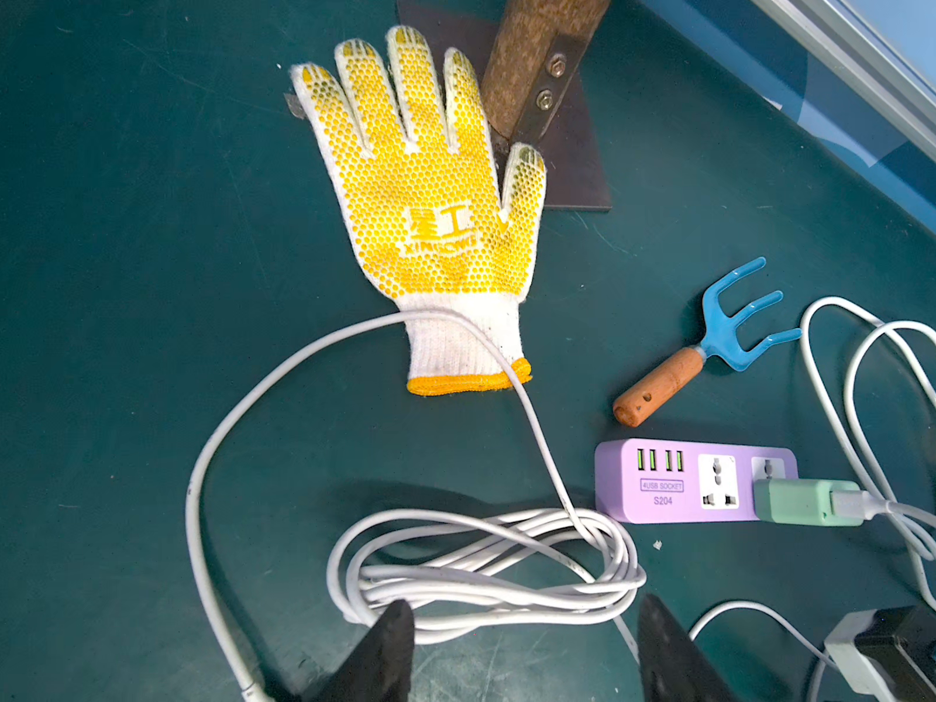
**Is the purple power strip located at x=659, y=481 at a distance of less than 0.1 m from the tips of the gripper fingers?
A. No
B. Yes**
A

